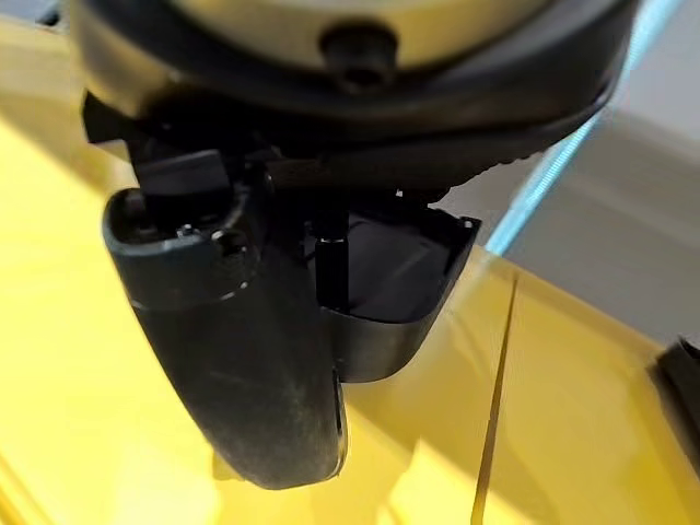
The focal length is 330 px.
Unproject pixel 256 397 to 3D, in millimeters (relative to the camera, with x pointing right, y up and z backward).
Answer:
(-17, -23, -60)

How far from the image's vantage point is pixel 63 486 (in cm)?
9.0

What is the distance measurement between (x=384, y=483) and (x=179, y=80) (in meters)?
0.138

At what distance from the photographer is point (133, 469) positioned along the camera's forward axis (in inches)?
3.95

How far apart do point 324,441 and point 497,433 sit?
134 mm

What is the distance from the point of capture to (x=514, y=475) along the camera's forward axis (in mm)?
153

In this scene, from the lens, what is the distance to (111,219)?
5.1 cm

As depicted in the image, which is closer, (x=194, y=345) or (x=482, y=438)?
(x=194, y=345)

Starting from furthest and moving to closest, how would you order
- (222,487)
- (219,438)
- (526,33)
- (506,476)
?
(506,476), (222,487), (219,438), (526,33)

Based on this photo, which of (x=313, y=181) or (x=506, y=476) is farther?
(x=506, y=476)

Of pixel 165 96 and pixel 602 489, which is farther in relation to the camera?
pixel 602 489

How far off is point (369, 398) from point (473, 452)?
5.4 centimetres

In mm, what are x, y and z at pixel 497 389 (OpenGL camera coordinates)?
(89, -71, -201)

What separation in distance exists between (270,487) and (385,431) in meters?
0.073

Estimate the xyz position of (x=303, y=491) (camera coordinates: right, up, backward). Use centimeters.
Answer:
(-1.6, -7.6, -11.4)

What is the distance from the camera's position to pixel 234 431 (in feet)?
0.215

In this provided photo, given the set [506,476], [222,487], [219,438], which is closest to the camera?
[219,438]

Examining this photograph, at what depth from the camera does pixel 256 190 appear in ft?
0.173

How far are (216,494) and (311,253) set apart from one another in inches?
3.30

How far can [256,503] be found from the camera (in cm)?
10.7

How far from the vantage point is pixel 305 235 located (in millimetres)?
69

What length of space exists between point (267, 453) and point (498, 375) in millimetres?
185

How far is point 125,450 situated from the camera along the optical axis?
103mm
